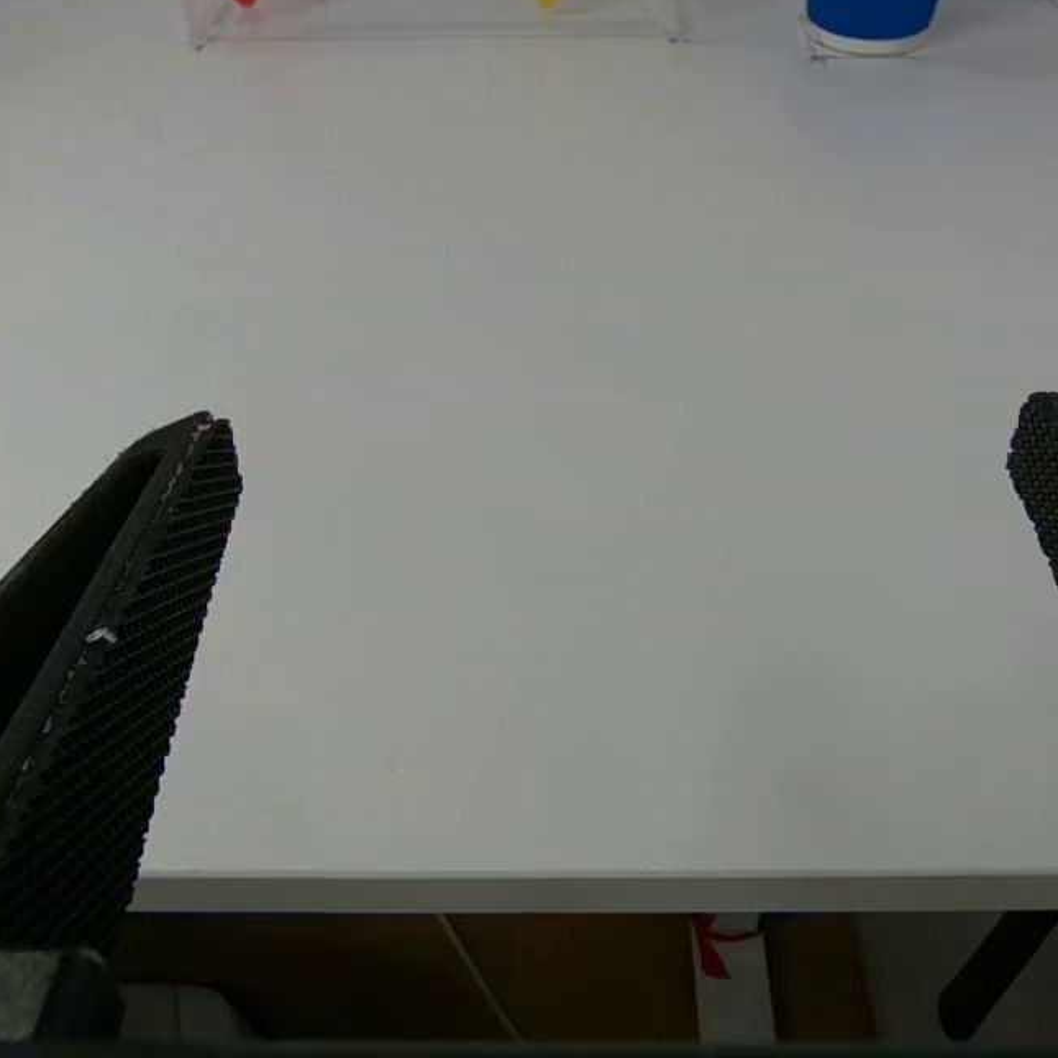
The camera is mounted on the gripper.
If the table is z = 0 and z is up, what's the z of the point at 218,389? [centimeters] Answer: Roughly 0.0 cm.
